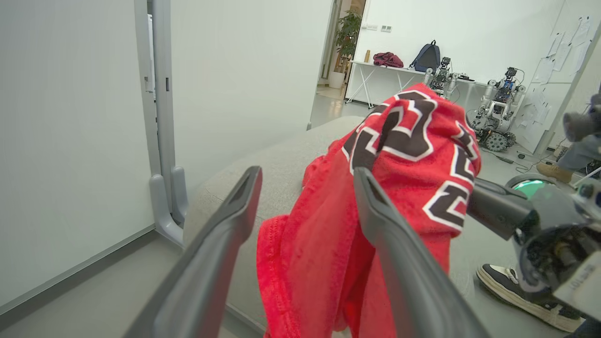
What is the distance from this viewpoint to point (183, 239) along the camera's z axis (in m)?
0.501

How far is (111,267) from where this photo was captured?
0.599m

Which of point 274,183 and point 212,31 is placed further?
point 212,31

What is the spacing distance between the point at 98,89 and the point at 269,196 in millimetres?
422

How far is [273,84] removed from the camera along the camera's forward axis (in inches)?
40.08

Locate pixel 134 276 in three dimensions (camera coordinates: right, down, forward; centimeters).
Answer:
(-44.3, 30.9, 59.0)

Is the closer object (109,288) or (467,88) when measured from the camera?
(109,288)

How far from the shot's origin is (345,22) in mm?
4094

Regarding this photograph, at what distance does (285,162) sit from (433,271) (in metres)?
0.505

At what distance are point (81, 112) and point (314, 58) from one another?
111.6 centimetres

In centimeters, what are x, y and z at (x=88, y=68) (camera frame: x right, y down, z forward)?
(-42.0, -18.3, 43.4)

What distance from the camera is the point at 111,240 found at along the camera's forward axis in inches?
22.69

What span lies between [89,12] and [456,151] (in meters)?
0.624

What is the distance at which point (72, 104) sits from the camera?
0.427 meters

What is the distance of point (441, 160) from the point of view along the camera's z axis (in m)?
0.141

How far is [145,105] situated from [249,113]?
0.414m

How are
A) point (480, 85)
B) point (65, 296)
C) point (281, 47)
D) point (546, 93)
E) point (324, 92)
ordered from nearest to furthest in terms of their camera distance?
1. point (65, 296)
2. point (281, 47)
3. point (546, 93)
4. point (480, 85)
5. point (324, 92)

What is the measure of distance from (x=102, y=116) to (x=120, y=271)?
41.5cm

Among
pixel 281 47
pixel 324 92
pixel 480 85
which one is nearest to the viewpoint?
pixel 281 47

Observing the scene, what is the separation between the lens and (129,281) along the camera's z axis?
577 millimetres

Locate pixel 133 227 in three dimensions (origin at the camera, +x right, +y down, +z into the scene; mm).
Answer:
(-468, 187, 624)

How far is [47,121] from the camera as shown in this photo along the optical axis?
399 mm

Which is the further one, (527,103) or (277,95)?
(527,103)
